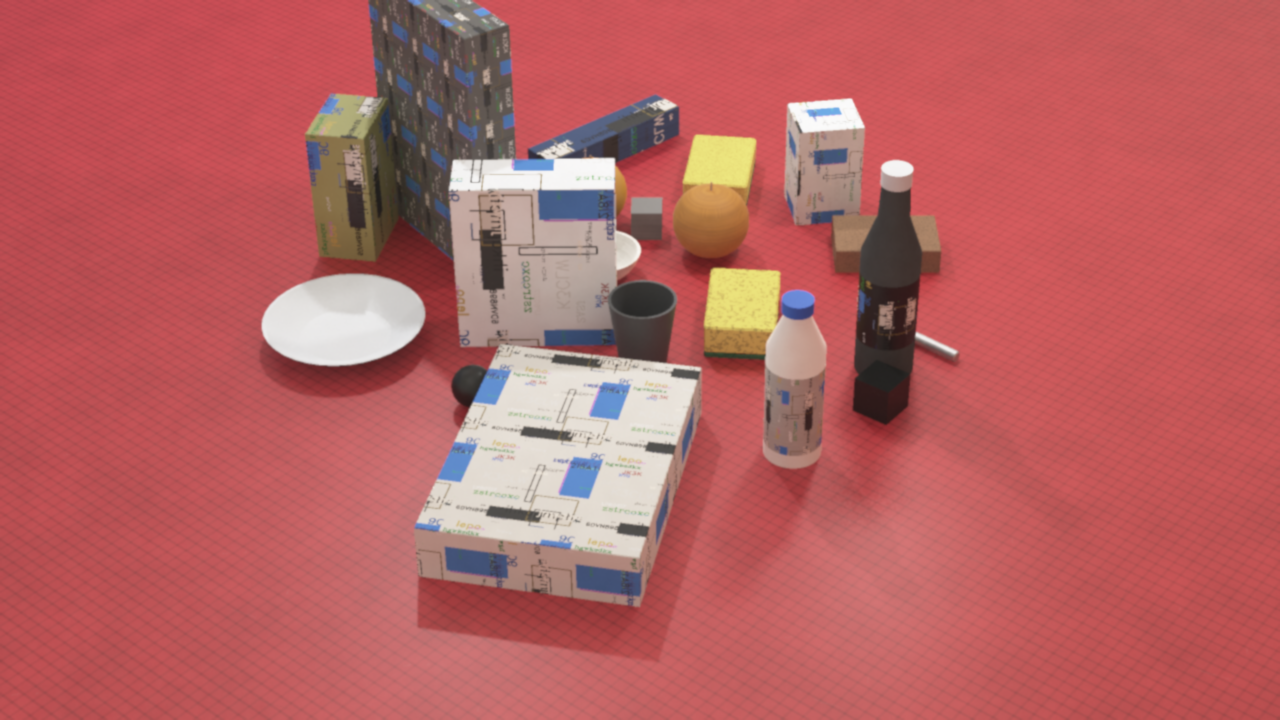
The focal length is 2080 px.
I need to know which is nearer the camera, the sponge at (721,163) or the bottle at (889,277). It looks like the bottle is nearer.
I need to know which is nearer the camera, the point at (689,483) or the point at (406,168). It looks like the point at (689,483) is nearer.
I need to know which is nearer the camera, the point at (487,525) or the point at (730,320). It looks like the point at (487,525) is nearer.
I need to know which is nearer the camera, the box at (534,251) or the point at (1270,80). It looks like the box at (534,251) is nearer.
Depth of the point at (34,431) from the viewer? I'd estimate 6.7 ft.
